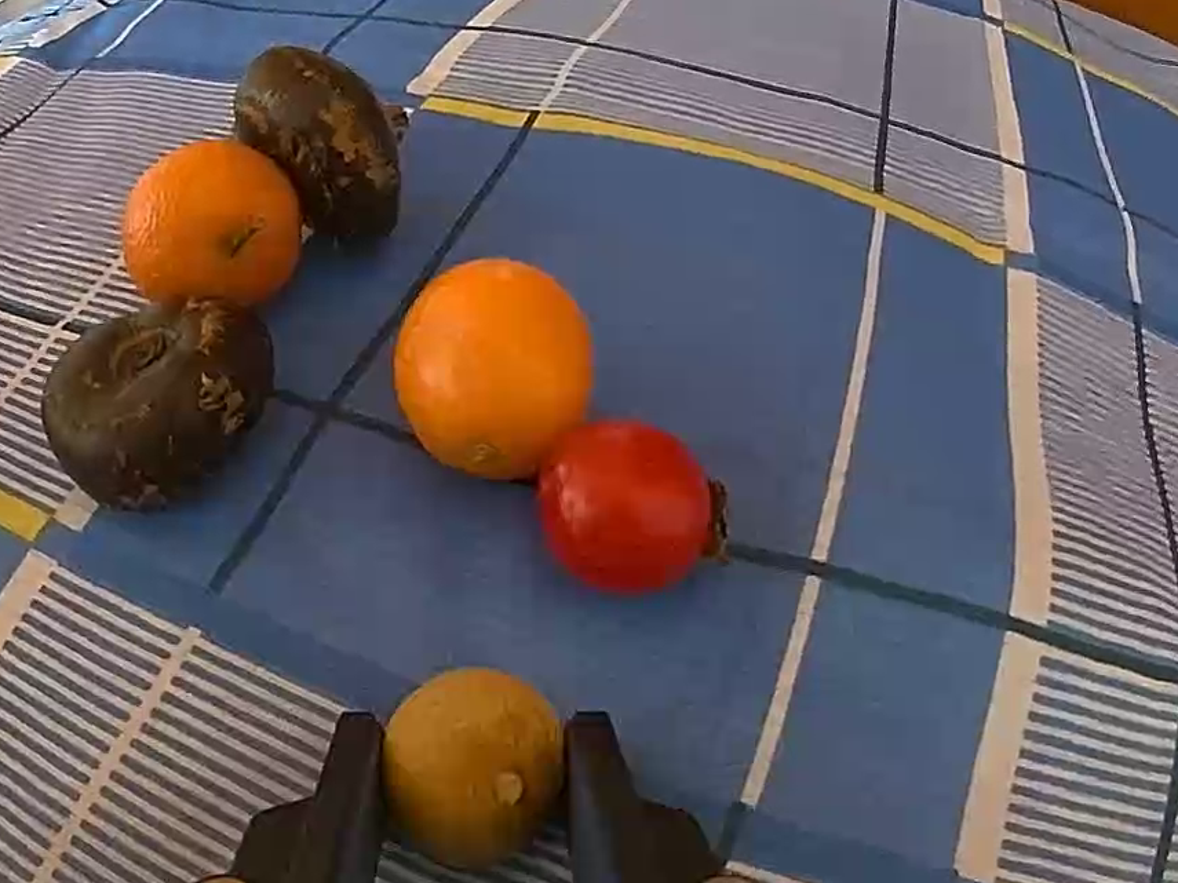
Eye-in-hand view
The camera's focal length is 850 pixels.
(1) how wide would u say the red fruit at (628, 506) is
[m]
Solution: around 0.028 metres
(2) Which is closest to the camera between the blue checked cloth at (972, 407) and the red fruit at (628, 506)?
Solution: the red fruit
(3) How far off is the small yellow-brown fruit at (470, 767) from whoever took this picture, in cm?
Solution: around 10.6 centimetres
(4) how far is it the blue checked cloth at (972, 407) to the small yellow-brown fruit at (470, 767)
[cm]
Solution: around 12.5 centimetres
